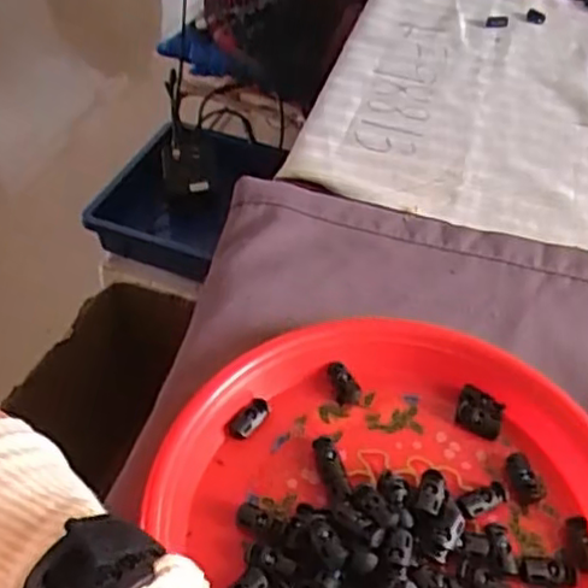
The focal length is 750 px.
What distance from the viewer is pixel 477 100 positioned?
0.712 m

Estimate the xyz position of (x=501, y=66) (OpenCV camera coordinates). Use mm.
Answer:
(212, -232, 749)

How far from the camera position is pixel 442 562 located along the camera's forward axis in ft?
1.293

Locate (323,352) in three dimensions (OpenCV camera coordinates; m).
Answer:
(0.019, 0.036, 0.477)

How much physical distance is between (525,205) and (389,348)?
21.2 centimetres

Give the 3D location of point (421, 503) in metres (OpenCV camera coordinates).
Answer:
(0.067, 0.110, 0.406)

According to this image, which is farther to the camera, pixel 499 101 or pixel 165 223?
pixel 165 223

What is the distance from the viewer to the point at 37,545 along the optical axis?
0.281 m

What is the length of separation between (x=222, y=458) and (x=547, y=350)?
0.751 ft

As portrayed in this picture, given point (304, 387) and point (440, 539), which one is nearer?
point (440, 539)

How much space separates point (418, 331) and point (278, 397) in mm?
97

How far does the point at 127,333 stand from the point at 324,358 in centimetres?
46.8

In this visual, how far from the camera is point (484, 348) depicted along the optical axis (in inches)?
18.38

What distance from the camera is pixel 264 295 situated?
0.527m

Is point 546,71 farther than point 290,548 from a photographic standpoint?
Yes

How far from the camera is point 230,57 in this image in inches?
43.60

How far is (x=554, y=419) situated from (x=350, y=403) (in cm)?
11.9

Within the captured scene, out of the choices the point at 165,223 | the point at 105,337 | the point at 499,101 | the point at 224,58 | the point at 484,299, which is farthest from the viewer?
the point at 224,58

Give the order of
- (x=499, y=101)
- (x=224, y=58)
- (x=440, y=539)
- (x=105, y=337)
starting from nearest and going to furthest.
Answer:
(x=440, y=539) → (x=499, y=101) → (x=105, y=337) → (x=224, y=58)

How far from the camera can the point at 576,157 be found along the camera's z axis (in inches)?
25.58

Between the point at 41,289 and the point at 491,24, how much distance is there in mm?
1950

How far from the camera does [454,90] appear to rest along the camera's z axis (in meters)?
0.718

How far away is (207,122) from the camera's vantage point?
110.1 centimetres
